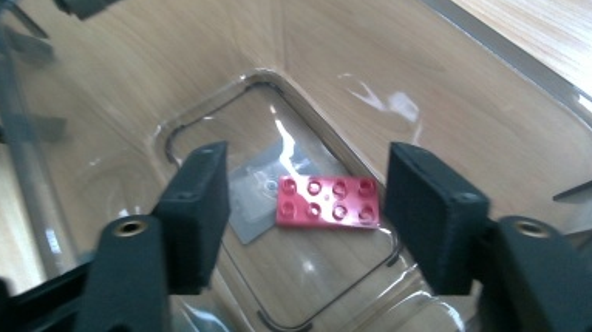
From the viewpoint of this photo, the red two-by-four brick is 209 mm away.
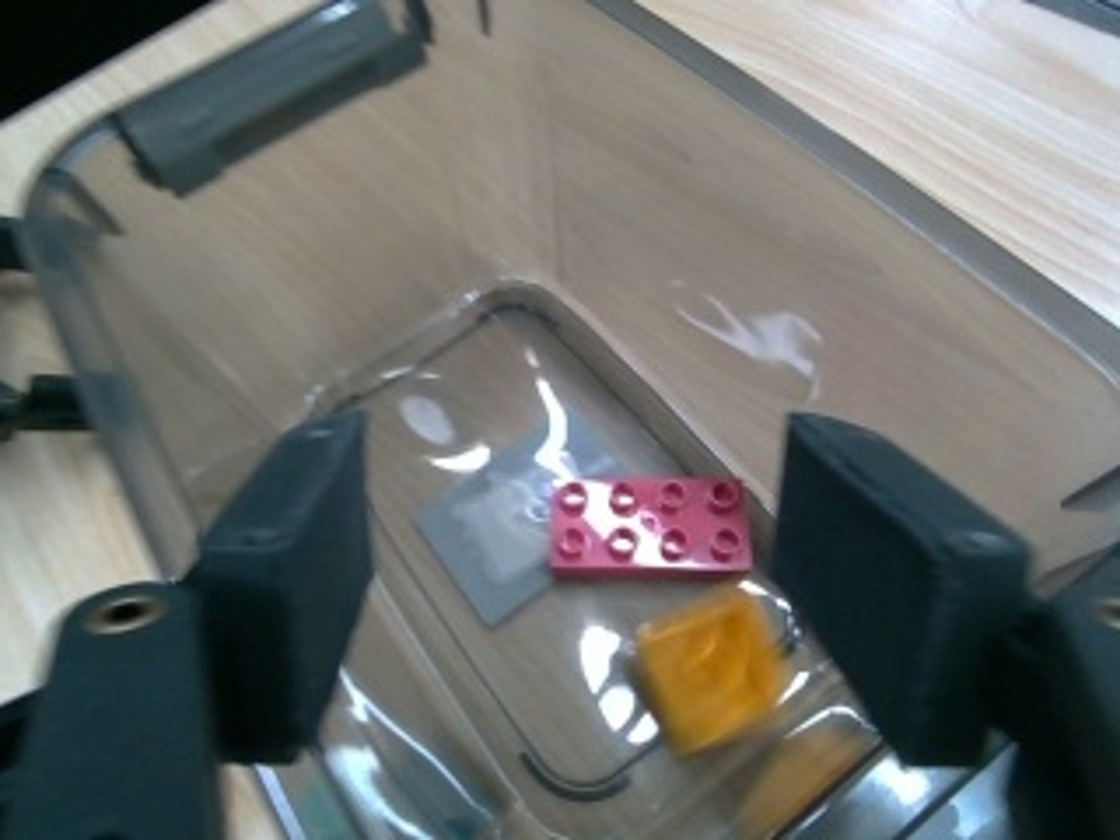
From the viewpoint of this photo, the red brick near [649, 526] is 245 mm away.
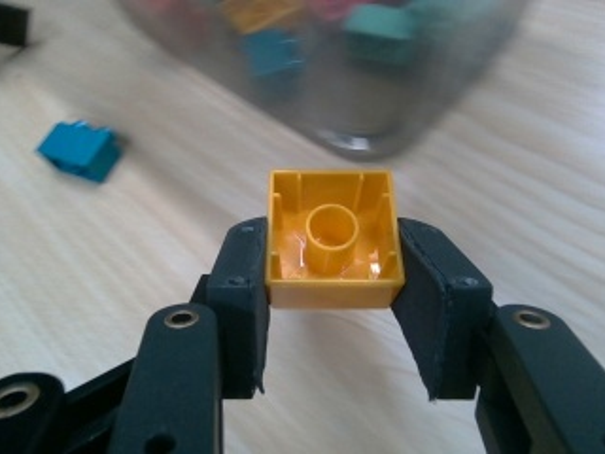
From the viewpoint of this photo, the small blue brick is 187 mm away.
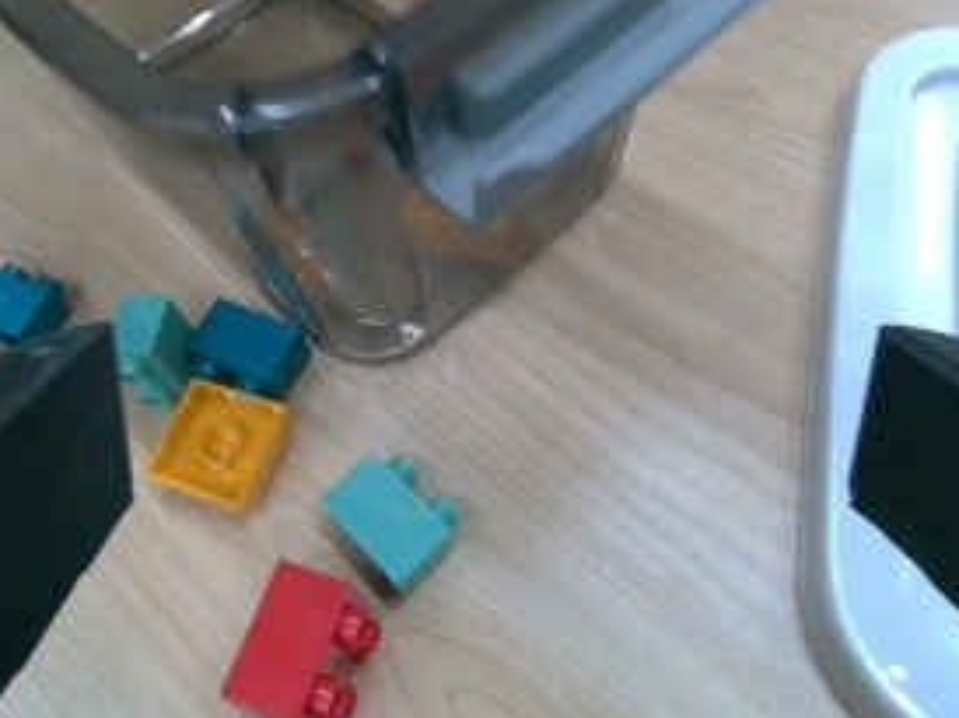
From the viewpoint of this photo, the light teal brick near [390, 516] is 195 mm away.
